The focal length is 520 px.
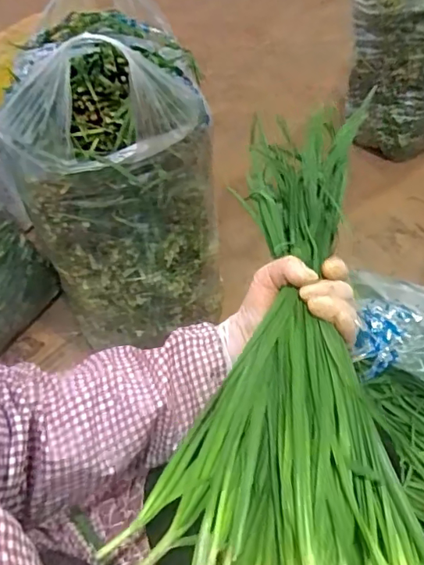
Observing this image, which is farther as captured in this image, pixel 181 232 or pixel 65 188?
pixel 181 232

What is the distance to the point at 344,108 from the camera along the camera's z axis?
1659 mm

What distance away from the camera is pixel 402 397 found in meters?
0.797

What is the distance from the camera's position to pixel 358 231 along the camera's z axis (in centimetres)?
138.7

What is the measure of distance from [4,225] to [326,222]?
83.8 cm

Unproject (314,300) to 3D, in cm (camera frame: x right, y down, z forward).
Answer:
(8.4, 1.4, 41.8)

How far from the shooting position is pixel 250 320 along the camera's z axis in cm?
45.7

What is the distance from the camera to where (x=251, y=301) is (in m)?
0.457

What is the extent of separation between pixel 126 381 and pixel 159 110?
561mm

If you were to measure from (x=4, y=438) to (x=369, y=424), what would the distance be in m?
0.250

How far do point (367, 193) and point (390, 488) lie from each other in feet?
4.396

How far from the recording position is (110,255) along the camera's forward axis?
0.980 metres

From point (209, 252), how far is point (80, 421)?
68.3 cm

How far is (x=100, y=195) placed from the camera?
88.4 centimetres

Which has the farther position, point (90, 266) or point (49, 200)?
point (90, 266)

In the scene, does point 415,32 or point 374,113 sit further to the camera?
point 374,113

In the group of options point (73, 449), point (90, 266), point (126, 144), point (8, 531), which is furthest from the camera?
point (90, 266)

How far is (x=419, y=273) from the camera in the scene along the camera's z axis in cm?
130.3

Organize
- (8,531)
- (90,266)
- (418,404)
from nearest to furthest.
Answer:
(8,531) < (418,404) < (90,266)

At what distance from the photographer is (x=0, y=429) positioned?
356 mm

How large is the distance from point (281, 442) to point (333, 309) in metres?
0.113

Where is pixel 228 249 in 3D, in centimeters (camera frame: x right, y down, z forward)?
(4.6, -8.8, 137.5)

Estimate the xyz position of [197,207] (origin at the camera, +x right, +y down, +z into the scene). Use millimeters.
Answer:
(-24, -143, 1000)
